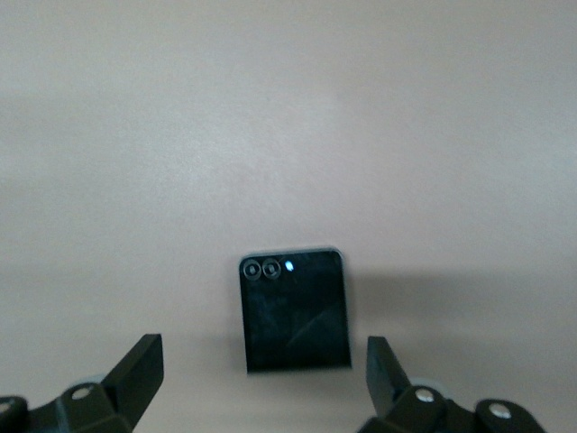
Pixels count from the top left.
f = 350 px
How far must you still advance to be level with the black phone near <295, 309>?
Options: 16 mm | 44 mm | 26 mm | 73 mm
73 mm
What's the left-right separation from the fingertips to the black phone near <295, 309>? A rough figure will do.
Right: 15 mm.
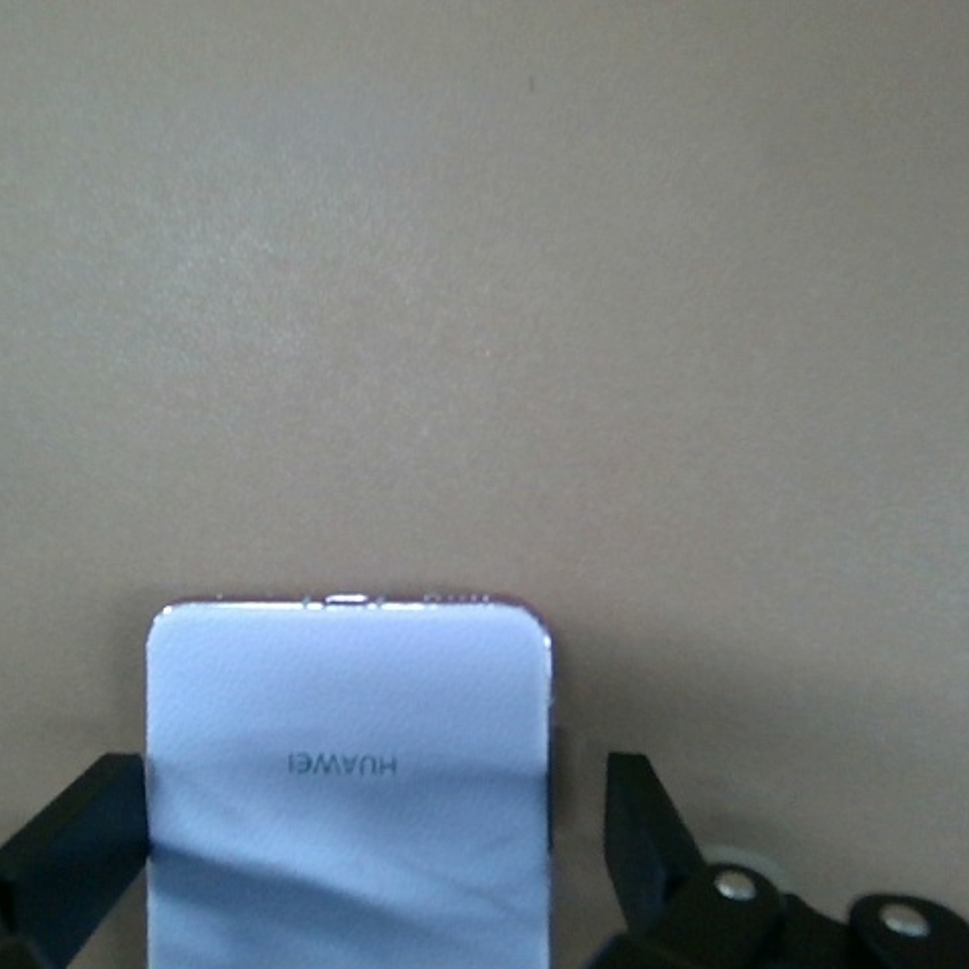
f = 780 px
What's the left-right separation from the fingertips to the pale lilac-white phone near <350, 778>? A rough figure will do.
Left: 5 mm.
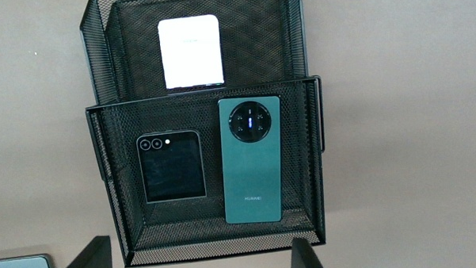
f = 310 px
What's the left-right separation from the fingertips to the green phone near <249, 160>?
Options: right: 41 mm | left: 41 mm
right: 41 mm
